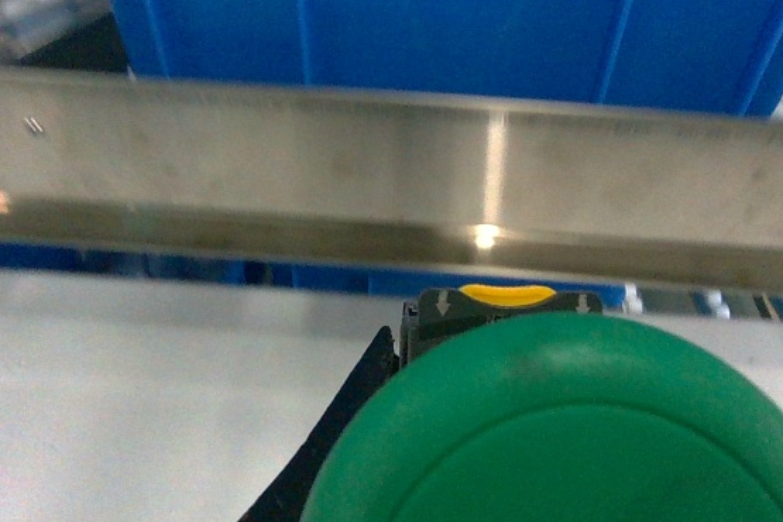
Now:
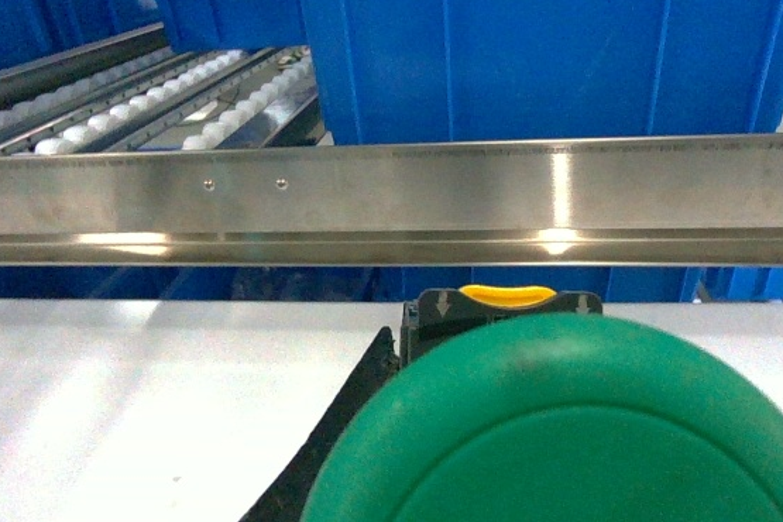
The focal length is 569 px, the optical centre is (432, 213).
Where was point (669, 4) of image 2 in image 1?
out of view
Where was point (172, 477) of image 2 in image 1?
out of view
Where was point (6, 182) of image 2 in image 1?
out of view
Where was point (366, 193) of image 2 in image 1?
[189, 158]
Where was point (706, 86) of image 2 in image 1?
[692, 44]
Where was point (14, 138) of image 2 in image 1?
out of view
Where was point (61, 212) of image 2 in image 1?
out of view
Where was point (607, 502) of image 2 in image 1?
on the gripper
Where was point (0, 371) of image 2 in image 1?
out of view
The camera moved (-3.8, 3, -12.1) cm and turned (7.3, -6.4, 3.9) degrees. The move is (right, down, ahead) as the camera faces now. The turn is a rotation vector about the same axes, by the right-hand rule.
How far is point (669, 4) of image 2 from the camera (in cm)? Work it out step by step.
Same point in image 1: out of view, so can't triangulate
Depth by eye ≈ 34.3 cm
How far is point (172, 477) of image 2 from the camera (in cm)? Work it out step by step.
Same point in image 1: out of view, so can't triangulate
Depth by eye ≈ 39.7 cm
